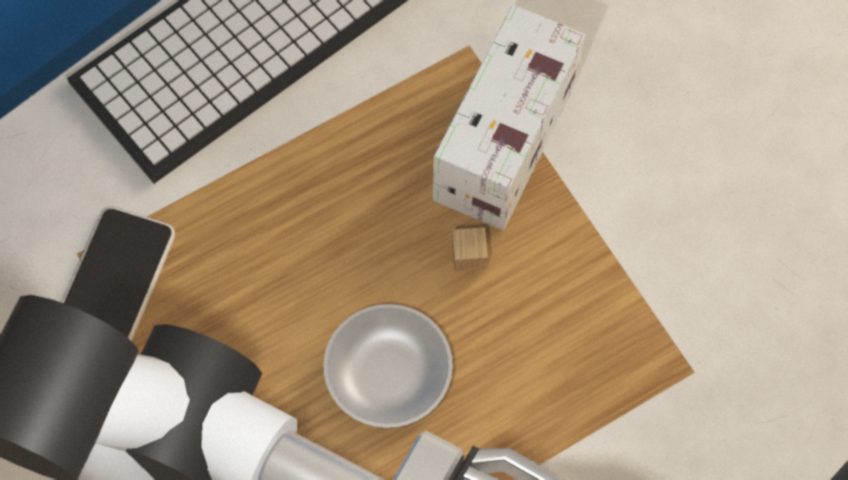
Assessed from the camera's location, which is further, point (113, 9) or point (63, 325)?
point (113, 9)

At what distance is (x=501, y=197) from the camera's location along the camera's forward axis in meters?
1.37

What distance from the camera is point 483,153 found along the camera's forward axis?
4.457 ft

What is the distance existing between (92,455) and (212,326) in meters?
0.40

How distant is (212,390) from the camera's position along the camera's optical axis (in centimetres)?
103.4

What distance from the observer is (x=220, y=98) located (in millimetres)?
1462

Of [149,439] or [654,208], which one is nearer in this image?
[149,439]

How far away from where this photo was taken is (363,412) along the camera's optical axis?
53.49 inches

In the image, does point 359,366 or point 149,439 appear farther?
point 359,366

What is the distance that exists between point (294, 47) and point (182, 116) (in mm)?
120

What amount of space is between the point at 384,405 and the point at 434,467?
35.7 cm

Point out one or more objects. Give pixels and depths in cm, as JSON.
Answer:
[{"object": "phone", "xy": [120, 268], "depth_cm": 141.0}, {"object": "bowl", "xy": [388, 365], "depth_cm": 138.3}]

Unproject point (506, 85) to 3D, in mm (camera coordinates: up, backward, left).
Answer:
(130, -1382, -70)

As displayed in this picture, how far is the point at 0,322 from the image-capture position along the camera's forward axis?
4.594 feet

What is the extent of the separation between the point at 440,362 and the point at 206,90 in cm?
32.8

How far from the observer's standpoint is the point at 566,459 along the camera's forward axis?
135.8 centimetres

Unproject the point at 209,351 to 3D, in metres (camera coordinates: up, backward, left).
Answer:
(-0.071, -1.038, 0.136)

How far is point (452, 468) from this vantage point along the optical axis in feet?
3.33
